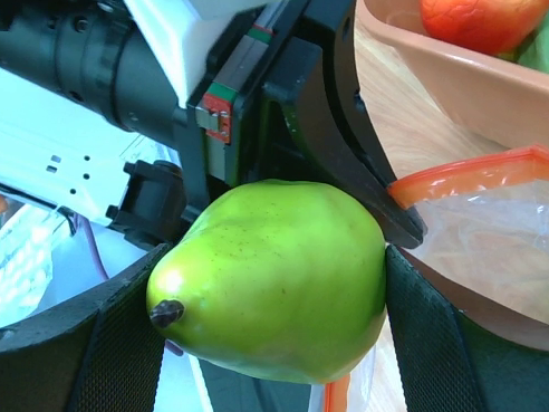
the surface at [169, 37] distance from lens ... 9.9cm
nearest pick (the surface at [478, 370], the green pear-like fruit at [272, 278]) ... the surface at [478, 370]
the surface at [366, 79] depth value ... 50.9cm
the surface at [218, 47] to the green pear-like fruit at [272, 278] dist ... 6.3cm
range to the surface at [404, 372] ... 12.1cm
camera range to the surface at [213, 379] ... 46.5cm
